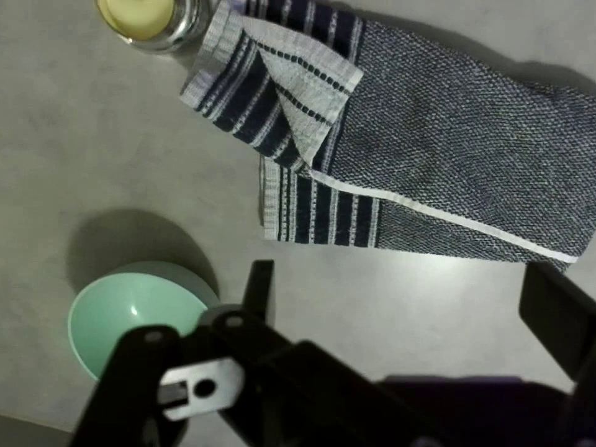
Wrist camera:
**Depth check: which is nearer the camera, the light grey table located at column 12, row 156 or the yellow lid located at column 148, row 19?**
The yellow lid, by the look of it.

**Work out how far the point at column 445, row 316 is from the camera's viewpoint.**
About 48.1 cm.

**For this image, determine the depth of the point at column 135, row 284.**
The camera is 49.0 cm from the point at column 135, row 284.

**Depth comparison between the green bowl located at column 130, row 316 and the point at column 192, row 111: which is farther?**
The green bowl located at column 130, row 316 is further.

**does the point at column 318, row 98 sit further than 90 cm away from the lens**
Nope

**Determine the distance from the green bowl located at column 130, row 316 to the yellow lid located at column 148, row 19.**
Around 31.6 cm, point to point.

